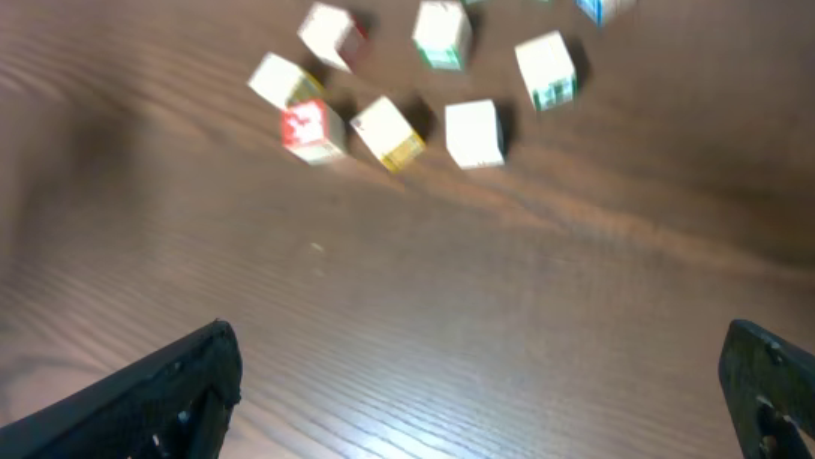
Q1. Does the ball block at pixel (x=474, y=134) lie more than 0.011 metres from the gripper's line of approach? Return a boolean.
A1. True

Q2. Alignment check: must the bee block at pixel (x=544, y=62) move left or right in the picture to be in line with the fixed gripper?
A2. left

Q3. Which vertical direction in image space decreases the gripper's distance from the bee block at pixel (x=544, y=62)?
A3. up

